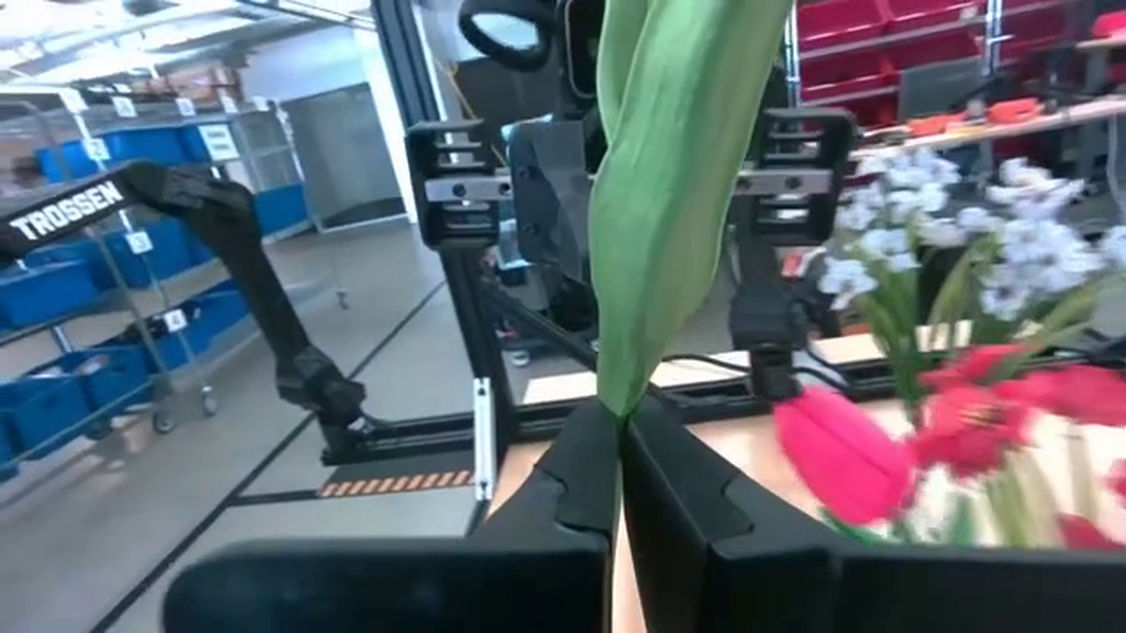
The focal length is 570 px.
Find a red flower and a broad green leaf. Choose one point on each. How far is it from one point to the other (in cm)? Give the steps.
Red flower: at (854, 466), depth ≈ 17.1 cm
Broad green leaf: at (678, 231), depth ≈ 9.1 cm
Gap across the image ≈ 9.0 cm
Depth gap = 17.1 - 9.1 = 8.0 cm
Distance = √(gap across the image² + depth gap²) = √(9.0² + 8.0²) = 12.0 cm
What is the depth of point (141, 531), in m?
2.331
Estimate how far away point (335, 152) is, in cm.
498.3
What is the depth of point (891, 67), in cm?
381.2
